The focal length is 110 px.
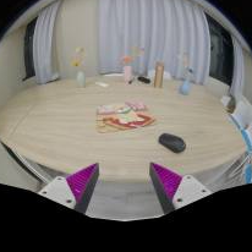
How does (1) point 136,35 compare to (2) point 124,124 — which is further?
(1) point 136,35

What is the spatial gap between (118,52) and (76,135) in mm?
1242

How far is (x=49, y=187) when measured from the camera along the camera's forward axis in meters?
0.07

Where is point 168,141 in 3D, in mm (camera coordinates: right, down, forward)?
(150, 54, 358)

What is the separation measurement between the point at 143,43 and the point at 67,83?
1.00 m

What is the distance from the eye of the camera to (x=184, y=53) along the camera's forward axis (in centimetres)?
107.5

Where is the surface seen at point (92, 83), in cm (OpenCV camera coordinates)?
(-29.0, -36.4, 84.3)

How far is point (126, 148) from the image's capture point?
364 millimetres

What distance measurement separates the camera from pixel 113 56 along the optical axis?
1.19 metres

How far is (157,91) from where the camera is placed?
743 millimetres

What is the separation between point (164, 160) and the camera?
326 millimetres

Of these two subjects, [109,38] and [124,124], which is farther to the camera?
[109,38]

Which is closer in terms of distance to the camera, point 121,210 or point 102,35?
point 121,210

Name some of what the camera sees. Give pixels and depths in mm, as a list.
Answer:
- dark mouse [171,142]: 350 mm
- wooden board [125,116]: 494 mm
- brown bottle [159,75]: 721 mm
- round wooden table [61,129]: 423 mm
- blue cup [185,86]: 686 mm

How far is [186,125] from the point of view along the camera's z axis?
1.517ft

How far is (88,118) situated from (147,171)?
0.35 metres

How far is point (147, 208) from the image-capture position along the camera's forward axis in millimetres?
764

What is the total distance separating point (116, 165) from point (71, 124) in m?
0.29
